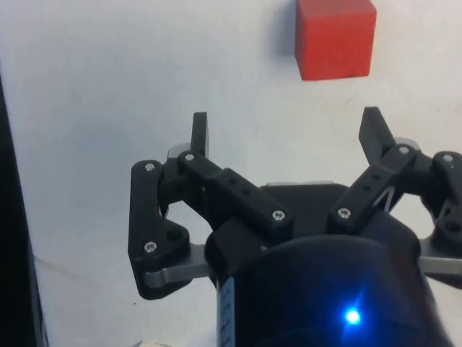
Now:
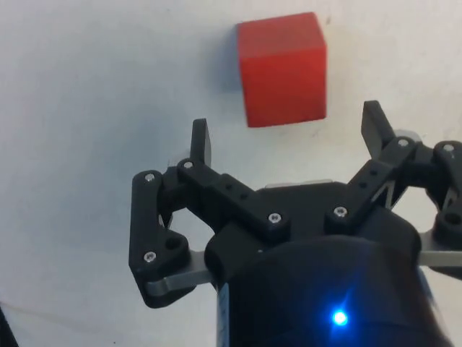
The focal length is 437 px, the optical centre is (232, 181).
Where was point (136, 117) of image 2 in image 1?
[195, 75]
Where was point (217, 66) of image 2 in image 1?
[273, 32]
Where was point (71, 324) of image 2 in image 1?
[97, 283]
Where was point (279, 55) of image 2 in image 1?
[338, 15]
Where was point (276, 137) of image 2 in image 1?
[313, 102]
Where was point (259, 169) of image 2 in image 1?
[295, 132]
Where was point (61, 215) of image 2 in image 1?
[111, 167]
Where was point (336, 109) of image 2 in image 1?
[368, 78]
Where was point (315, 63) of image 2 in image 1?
[367, 24]
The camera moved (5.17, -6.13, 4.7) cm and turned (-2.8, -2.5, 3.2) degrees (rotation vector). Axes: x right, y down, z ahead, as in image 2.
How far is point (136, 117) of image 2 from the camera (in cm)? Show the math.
Match in image 1: (195, 75)
Lens distortion: small
With the camera's turn undone = (195, 75) rotated by (2.8, 2.5, -3.2) degrees = (207, 54)
Parallax in x = 207 - 136 = 71 px
Pixels from centre = 207 - 232 = -25 px
Depth = (focal length * move right - pixels from centre * move ahead) / parallax = (437 * 5.17 - (-25) * 4.7) / 71 = (2259.29 - (-117.5)) / 71 = 2376.79 / 71 = 33.5 cm
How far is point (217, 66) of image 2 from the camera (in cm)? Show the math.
Match in image 1: (273, 32)
Lens distortion: small
With the camera's turn undone = (273, 32) rotated by (2.8, 2.5, -3.2) degrees = (284, 4)
Parallax in x = 284 - 217 = 67 px
Pixels from centre = 284 - 232 = 52 px
Depth = (focal length * move right - pixels from centre * move ahead) / parallax = (437 * 5.17 - 52 * 4.7) / 67 = (2259.29 - 244.4) / 67 = 2014.89 / 67 = 30.1 cm
